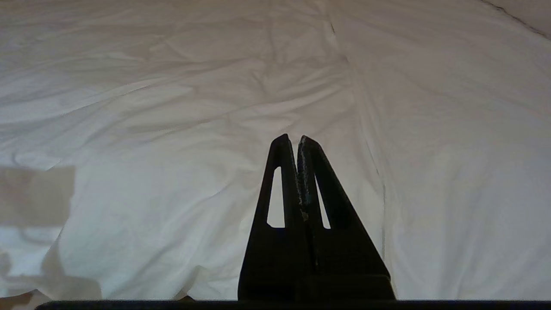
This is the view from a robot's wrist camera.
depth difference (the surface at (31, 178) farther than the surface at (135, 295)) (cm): 6
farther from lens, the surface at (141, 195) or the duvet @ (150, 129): duvet @ (150, 129)
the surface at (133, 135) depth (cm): 41
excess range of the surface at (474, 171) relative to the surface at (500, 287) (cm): 6
